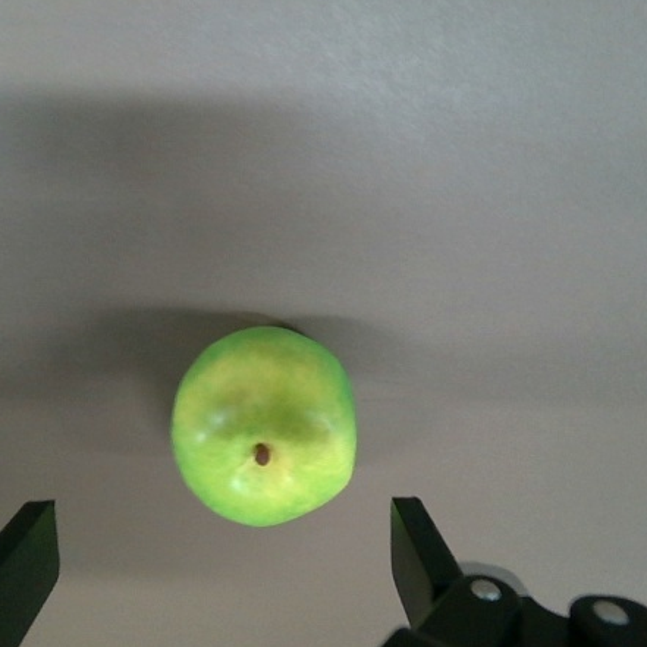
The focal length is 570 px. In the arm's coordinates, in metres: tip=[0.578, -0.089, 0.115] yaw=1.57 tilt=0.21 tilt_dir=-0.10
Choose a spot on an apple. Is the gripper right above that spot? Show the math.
Apple: pixel (264, 427)
Where the gripper would land: (234, 416)
Gap right in the picture ≈ 0.012 m
Gap up in the picture ≈ -0.004 m
Picture right, in the arm's axes = (cos(yaw), sin(yaw)) = (cos(1.57), sin(1.57)) = (0.001, 1.000)
Picture up, in the arm's axes = (-sin(yaw), cos(yaw)) = (-1.000, 0.001)
Move = gap right · picture right + gap up · picture up = 0.012 · (0.001, 1.000) + (-0.004) · (-1.000, 0.001) = (0.004, 0.012) m
Goal = tip + move = (0.578, -0.089) + (0.004, 0.012) = (0.582, -0.077) m
Distance to move = √(0.004² + 0.012²) = 0.013 m
Lined up (within 0.02 m)? 0.013 < 0.02, so yes
